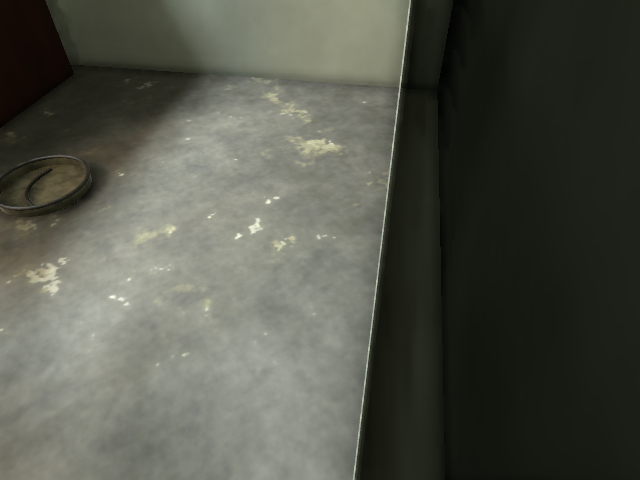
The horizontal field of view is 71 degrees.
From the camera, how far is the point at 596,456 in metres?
0.190

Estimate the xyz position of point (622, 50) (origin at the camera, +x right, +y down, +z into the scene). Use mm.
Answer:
(140, -88, 209)

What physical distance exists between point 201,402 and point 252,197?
1.357ft

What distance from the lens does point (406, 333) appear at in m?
0.634

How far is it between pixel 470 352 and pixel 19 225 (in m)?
0.791

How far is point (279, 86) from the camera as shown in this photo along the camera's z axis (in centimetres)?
121.2

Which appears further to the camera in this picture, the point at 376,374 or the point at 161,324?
the point at 161,324

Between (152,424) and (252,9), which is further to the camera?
(252,9)

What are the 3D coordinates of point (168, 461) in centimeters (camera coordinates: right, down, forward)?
(-17.2, 25.2, 51.1)

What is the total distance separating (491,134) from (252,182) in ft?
1.744

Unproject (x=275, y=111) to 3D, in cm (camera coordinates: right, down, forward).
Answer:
(-11.0, -31.7, 111.0)

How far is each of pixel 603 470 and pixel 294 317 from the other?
19.55 inches

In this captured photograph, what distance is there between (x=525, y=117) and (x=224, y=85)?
1.016 meters

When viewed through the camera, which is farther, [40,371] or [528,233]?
[40,371]

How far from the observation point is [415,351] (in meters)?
0.612

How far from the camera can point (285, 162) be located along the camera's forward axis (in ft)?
3.107

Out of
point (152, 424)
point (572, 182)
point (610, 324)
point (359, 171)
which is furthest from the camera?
point (359, 171)

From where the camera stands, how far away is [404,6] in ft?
3.492

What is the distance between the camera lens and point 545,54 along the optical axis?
0.321 metres

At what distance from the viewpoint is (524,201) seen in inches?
12.96

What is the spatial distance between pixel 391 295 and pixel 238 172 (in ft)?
1.402

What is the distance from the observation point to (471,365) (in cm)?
43.4

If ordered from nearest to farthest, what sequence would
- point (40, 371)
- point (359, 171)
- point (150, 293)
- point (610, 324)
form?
point (610, 324) → point (40, 371) → point (150, 293) → point (359, 171)
